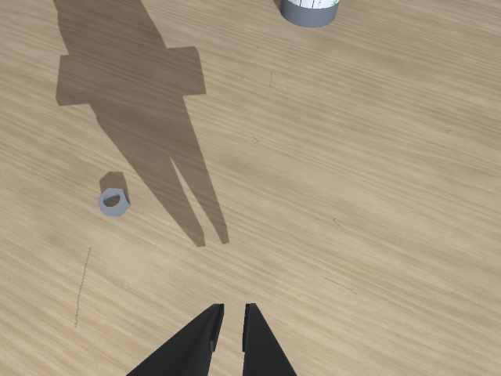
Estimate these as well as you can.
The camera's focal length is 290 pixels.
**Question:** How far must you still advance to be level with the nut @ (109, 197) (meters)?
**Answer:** 0.036 meters

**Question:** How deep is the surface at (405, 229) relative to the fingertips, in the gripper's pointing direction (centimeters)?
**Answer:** 4.0 centimeters

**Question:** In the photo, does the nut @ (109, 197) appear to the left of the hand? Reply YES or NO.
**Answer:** YES

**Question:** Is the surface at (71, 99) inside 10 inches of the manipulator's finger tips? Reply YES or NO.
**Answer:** YES

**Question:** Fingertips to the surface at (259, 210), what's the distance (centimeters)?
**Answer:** 5.4 centimeters

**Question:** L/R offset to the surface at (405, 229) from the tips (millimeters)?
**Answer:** right: 86 millimeters

